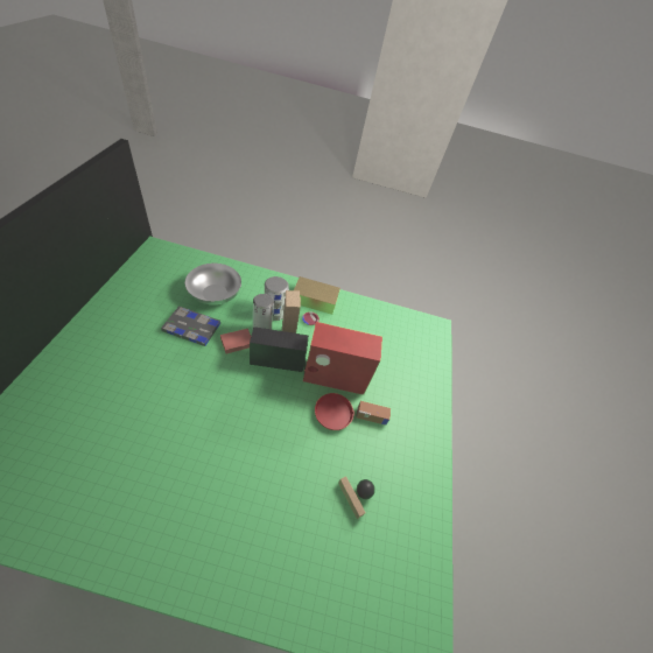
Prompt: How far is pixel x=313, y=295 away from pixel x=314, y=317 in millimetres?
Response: 66

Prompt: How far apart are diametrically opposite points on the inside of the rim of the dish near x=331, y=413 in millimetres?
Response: 93

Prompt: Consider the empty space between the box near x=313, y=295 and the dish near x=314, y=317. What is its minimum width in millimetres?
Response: 19

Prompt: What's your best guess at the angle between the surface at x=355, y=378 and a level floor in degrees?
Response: 90

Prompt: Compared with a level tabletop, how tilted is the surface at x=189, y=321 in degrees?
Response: 0

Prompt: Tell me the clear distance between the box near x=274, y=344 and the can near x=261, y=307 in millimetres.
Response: 34

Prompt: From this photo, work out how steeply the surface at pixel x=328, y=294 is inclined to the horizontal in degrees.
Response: 0

